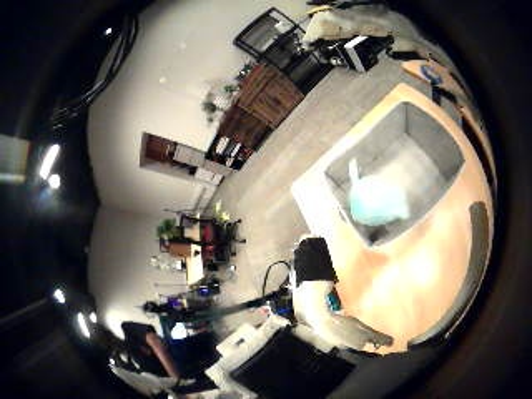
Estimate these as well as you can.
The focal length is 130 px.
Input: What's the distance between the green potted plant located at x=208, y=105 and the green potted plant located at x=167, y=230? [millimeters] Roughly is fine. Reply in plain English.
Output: Estimated: 2389 mm.
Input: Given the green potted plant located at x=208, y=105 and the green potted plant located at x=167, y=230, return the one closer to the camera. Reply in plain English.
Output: It's the green potted plant located at x=208, y=105.
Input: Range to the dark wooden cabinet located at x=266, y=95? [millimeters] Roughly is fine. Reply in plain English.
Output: Looks like 1532 mm.
